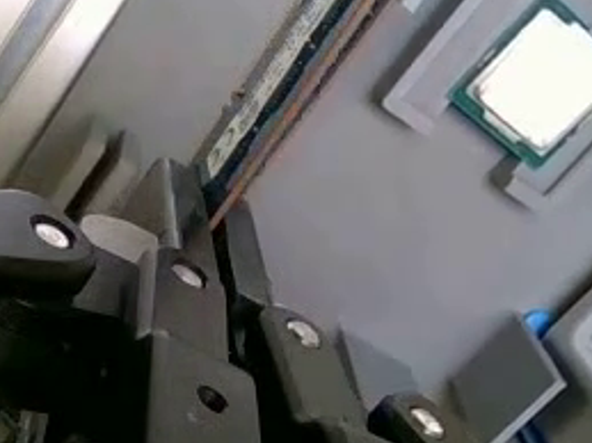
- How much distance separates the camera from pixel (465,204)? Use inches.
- That's 11.5in.
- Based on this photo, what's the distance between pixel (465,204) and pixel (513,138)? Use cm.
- That's roughly 2.9cm.
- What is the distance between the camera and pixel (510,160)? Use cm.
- The depth is 28.6cm.
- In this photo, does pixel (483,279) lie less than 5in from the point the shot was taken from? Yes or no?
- no
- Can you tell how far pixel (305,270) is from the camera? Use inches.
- Looks like 11.6in.
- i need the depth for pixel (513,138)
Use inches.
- Somewhere near 10.7in.
